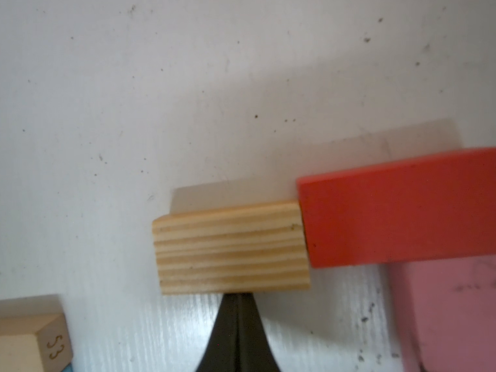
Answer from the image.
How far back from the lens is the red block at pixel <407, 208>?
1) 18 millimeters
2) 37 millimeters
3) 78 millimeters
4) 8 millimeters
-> 3) 78 millimeters
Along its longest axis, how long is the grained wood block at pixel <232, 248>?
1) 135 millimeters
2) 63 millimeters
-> 2) 63 millimeters
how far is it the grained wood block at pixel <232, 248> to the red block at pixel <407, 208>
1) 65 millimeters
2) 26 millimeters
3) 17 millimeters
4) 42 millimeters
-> 1) 65 millimeters
